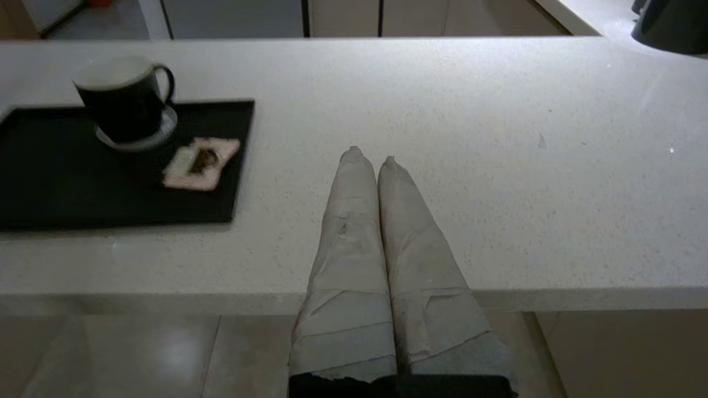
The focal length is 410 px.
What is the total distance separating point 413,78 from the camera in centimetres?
67.4

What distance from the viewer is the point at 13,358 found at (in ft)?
3.627

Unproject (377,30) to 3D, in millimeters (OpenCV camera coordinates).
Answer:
(109, -793, 1942)

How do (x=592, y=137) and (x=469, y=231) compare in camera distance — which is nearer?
(x=469, y=231)

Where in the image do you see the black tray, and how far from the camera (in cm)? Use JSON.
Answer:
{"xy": [27, 189], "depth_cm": 46.2}

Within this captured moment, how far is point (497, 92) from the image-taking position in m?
0.646

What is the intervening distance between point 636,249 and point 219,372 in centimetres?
111.1

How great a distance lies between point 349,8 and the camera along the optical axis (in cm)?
185.4

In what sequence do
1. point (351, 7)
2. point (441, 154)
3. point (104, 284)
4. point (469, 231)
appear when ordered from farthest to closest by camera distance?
point (351, 7)
point (441, 154)
point (469, 231)
point (104, 284)

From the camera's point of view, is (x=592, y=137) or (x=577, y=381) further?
(x=577, y=381)

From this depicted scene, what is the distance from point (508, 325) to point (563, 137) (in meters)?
0.853

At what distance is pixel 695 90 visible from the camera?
0.656 m

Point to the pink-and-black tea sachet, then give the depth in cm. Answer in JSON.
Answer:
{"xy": [201, 162], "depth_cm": 49.8}

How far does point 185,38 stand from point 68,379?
4.533ft

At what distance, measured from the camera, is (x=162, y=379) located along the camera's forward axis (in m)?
1.156

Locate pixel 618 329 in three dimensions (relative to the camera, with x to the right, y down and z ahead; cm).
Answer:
(55.5, 27.4, 86.9)

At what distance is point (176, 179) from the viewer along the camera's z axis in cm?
47.9

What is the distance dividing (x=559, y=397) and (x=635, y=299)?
0.843 metres

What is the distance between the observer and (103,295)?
1.220ft
